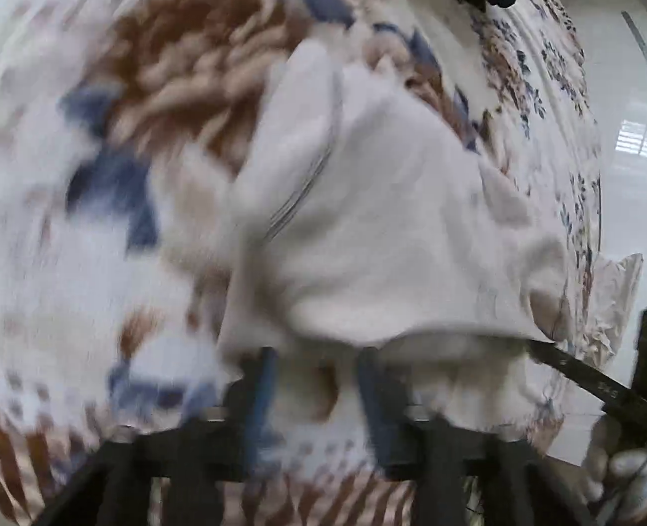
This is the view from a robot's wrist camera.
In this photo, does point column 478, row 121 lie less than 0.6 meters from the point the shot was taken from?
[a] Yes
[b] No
a
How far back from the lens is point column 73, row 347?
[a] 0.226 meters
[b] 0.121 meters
b
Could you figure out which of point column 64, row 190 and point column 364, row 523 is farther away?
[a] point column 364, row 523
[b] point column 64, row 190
a
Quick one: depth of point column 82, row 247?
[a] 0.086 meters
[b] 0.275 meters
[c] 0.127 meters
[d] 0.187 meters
c
